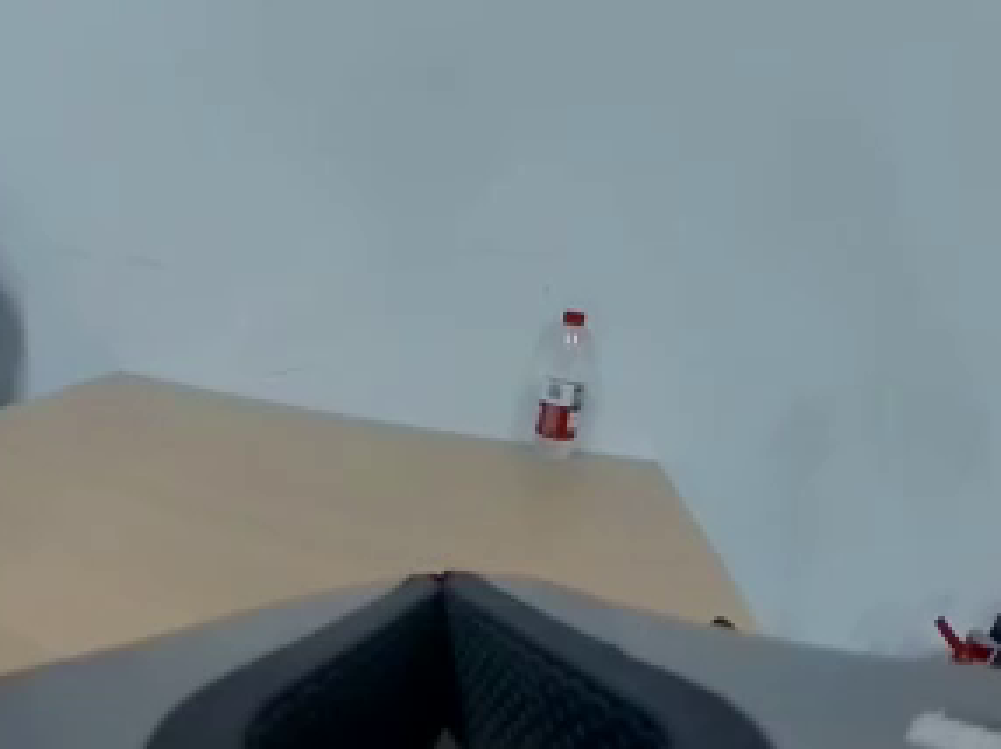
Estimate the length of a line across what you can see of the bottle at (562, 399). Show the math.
Physical size ≈ 21.7 cm
Edges: (549, 451), (584, 312)
Apparent size = √((584 − 549)² + (451 − 312)²) = 143 px
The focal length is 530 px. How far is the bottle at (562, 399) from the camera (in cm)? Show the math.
Distance from the camera = focal length × physical size / apparent size = 530 × 21.7 / 143 = 80.4 cm
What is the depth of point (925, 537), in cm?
77.0
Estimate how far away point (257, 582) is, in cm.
42.0
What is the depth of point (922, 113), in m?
0.703
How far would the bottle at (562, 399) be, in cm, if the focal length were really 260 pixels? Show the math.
Distance from the camera = focal length × physical size / apparent size = 260 × 21.7 / 143 = 39.5 cm
